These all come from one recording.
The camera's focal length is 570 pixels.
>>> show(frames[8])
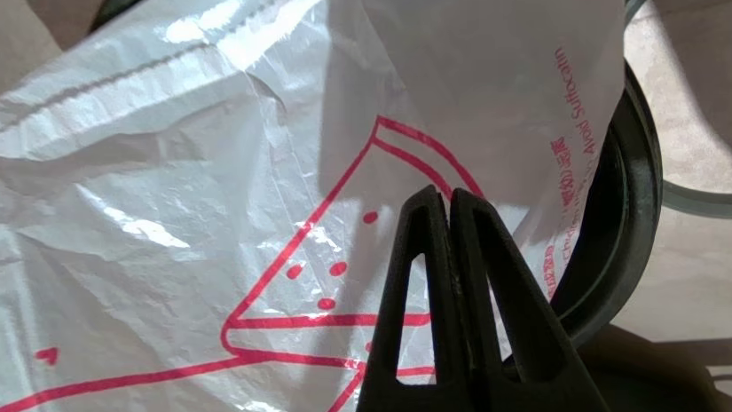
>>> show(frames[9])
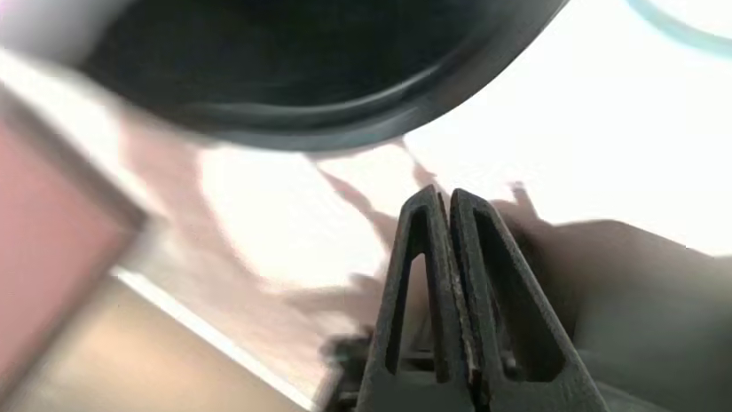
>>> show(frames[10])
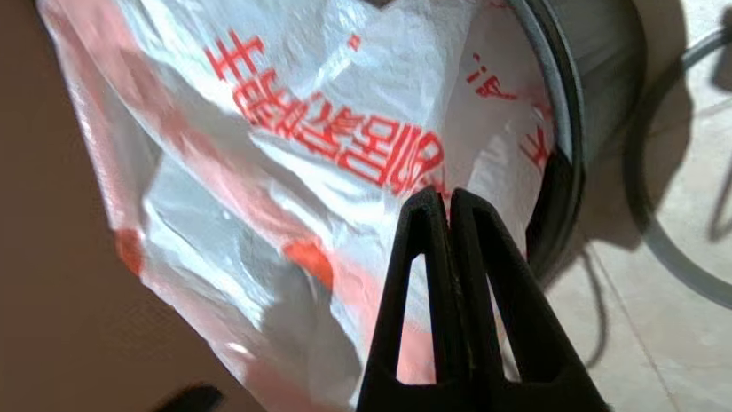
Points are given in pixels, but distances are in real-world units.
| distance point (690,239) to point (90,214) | 31.8 inches. |
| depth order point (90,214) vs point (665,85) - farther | Point (90,214). |
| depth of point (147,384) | 33.7 inches. |
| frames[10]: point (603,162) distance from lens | 20.4 inches. |
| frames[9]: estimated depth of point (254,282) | 34.8 inches. |
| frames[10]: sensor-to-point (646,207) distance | 20.0 inches. |
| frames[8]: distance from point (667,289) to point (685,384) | 6.8 inches. |
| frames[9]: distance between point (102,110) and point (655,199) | 25.4 inches. |
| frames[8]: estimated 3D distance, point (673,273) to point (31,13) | 27.3 inches. |
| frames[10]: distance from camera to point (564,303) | 23.5 inches. |
